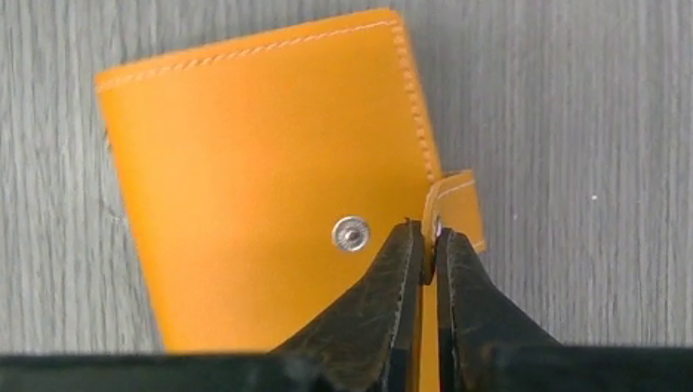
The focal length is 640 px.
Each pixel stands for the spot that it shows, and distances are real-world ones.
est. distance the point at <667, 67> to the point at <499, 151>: 6 cm
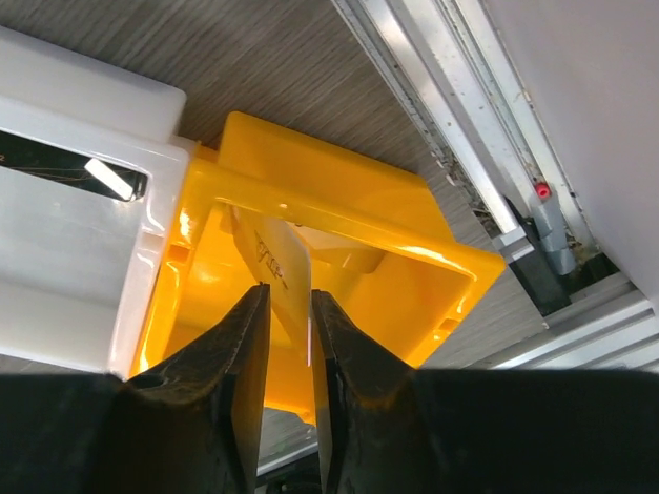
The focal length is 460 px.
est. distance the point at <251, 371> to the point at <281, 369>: 18 cm
